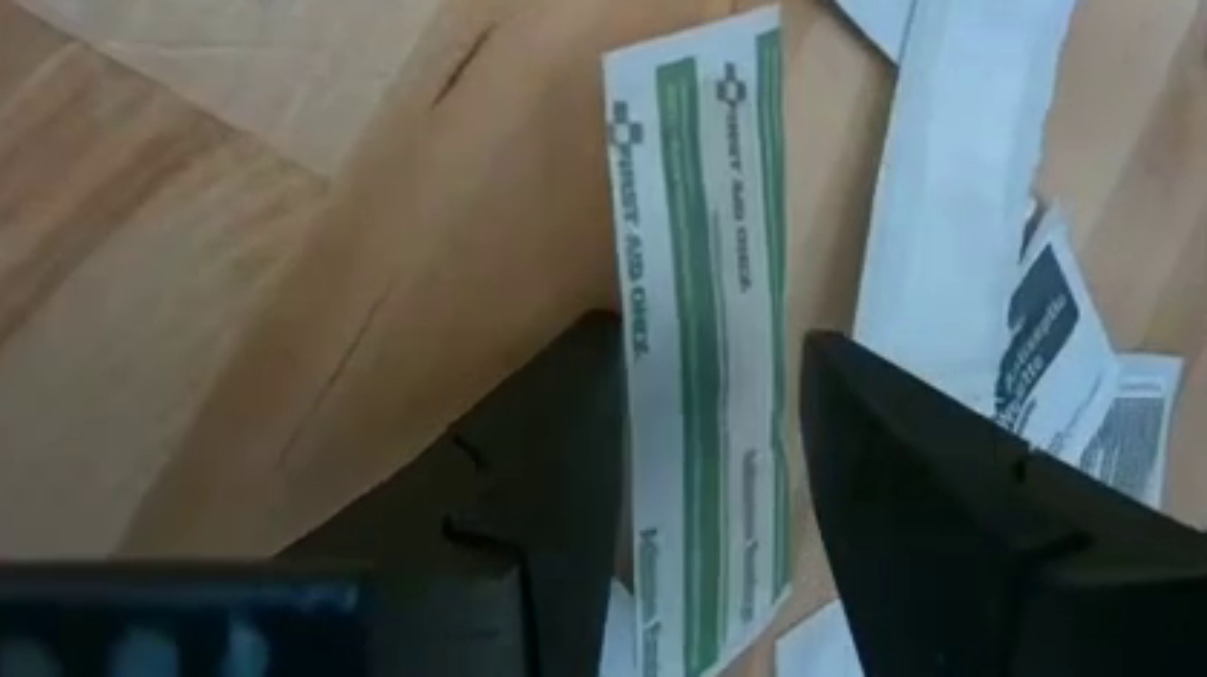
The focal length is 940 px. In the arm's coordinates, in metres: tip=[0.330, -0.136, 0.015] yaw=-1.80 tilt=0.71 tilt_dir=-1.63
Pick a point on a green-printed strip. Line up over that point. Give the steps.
Green-printed strip: pixel (701, 381)
Going straight down, the gripper lands at: (691, 362)
Error right in the picture ≈ 0.002 m
Error up in the picture ≈ -0.003 m
Picture right, in the arm's axes = (cos(yaw), sin(yaw)) = (cos(-1.80), sin(-1.80)) = (-0.227, -0.974)
Picture up, in the arm's axes = (-sin(yaw), cos(yaw)) = (0.974, -0.227)
Move = error right * picture right + error up * picture up = 0.002 * (-0.227, -0.974) + (-0.003) * (0.974, -0.227) = (-0.003, -0.001) m
Target = tip + move = (0.330, -0.136) + (-0.003, -0.001) = (0.327, -0.137) m
Length of the move = sqrt((-0.003)^2 + (-0.001)^2) = 0.003 m
Lined up already (within 0.02 m)? 0.003 < 0.02, so yes
